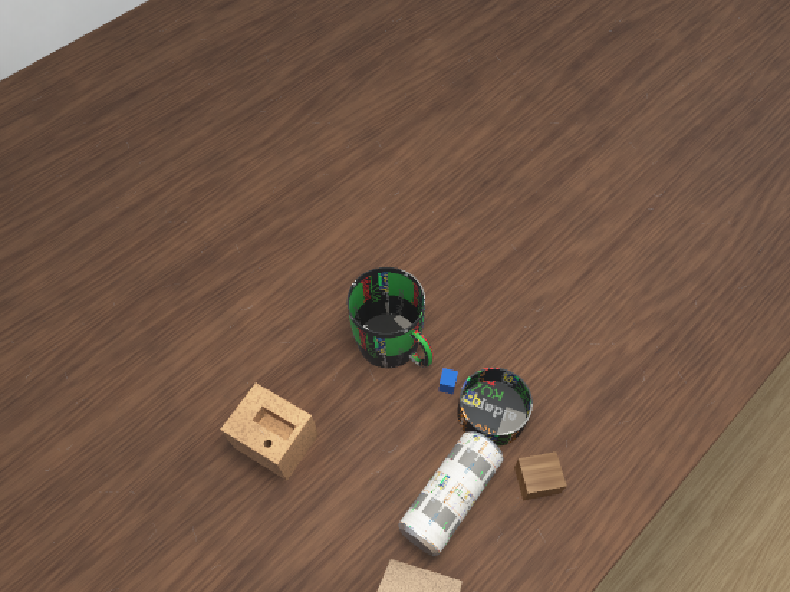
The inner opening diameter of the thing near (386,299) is 3.4 inches.
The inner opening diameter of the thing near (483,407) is 3.1 inches.
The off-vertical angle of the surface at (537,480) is 90 degrees.
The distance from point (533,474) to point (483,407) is 4.1 inches.
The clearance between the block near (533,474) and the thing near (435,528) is 0.6 inches.
